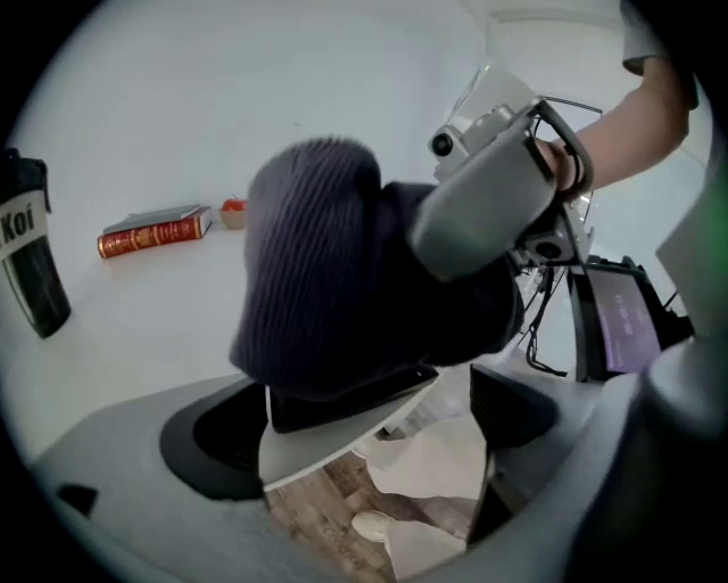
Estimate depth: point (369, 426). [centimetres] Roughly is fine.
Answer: 10 cm
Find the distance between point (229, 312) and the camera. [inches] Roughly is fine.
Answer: 6 in
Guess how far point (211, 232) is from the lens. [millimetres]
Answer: 324 mm
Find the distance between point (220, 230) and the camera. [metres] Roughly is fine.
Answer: 0.34 m
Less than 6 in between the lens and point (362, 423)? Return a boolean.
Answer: true
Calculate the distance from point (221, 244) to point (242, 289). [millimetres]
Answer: 199 mm
